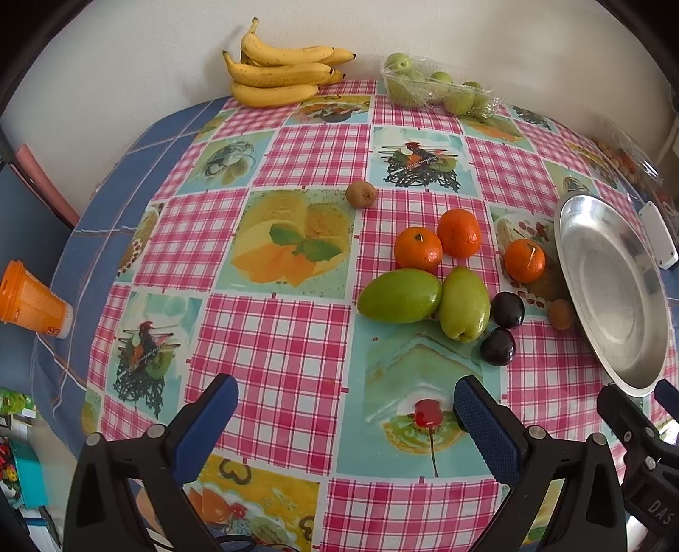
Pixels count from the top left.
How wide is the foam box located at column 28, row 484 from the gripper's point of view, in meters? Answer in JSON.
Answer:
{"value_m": null}
